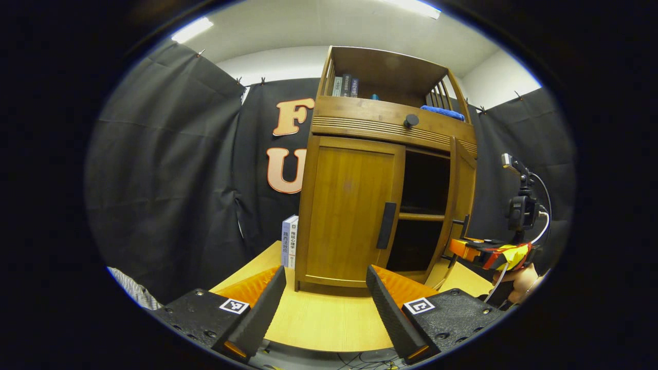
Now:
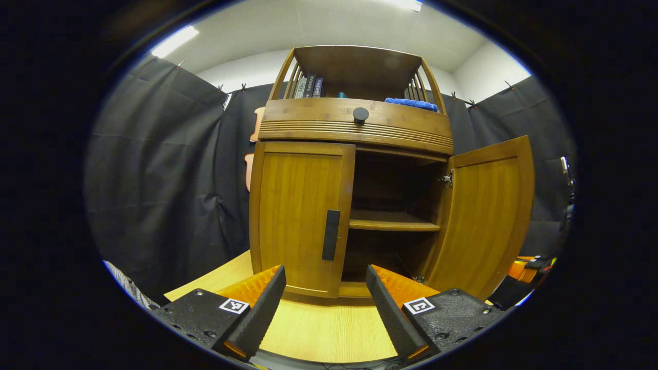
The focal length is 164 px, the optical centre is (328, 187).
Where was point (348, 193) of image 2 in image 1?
[400, 189]
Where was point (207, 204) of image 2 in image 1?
[224, 199]
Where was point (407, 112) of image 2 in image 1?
[443, 120]
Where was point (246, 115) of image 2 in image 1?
[267, 110]
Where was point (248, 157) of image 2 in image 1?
[273, 151]
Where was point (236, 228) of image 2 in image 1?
[252, 223]
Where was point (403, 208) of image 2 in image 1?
[425, 205]
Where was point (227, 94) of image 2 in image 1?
[245, 87]
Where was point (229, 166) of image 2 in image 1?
[247, 160]
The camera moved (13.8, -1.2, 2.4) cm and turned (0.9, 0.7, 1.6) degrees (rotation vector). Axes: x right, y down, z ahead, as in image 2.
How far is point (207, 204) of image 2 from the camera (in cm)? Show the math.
Match in image 1: (224, 199)
Lens distortion: too large to triangulate
Estimated depth ~ 89.2 cm
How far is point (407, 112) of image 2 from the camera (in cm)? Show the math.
Match in image 1: (443, 120)
Lens distortion: too large to triangulate
Estimated depth ~ 37.7 cm
